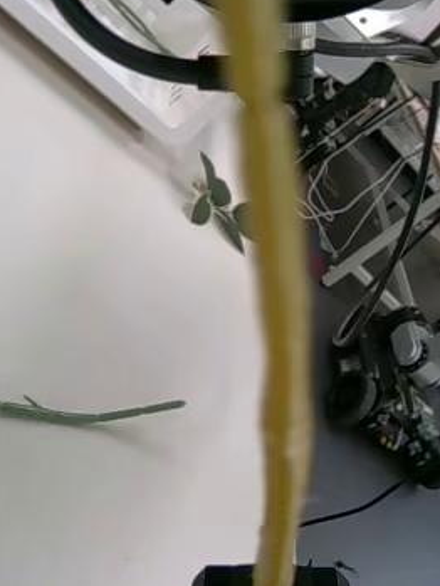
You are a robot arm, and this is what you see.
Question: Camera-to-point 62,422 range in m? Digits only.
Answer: 0.41

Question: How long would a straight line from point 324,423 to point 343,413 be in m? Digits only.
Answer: 0.07

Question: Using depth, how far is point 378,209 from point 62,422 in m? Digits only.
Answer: 3.66

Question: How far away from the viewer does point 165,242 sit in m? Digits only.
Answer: 0.62

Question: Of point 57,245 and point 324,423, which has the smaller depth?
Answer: point 57,245

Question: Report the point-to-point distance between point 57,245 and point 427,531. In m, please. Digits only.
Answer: 2.21

